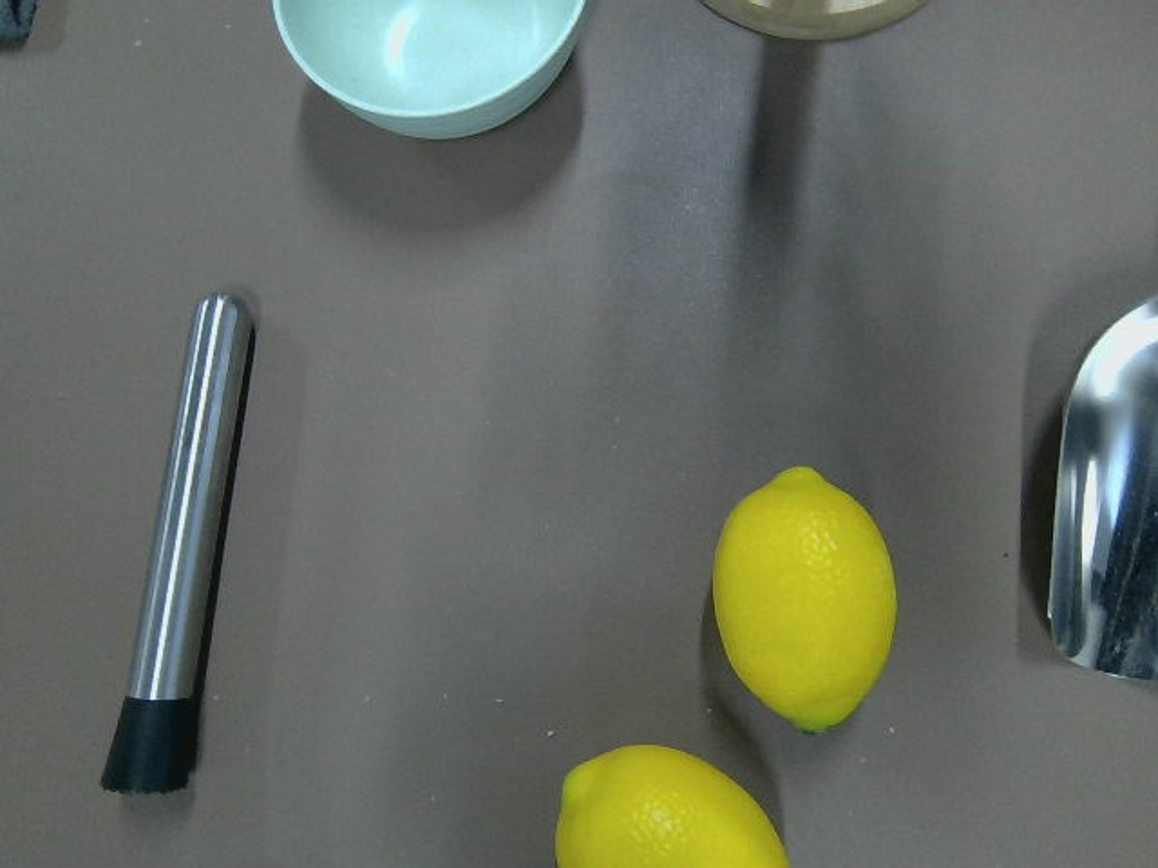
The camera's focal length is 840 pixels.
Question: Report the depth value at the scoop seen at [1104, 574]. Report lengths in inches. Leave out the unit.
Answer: 12.7

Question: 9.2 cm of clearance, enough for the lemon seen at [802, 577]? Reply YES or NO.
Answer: YES

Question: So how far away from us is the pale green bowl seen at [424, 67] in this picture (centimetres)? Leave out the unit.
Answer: 39.4

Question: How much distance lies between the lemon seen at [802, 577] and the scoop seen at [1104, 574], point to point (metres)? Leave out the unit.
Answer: 0.134

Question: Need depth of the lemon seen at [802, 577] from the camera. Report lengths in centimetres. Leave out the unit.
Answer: 28.2

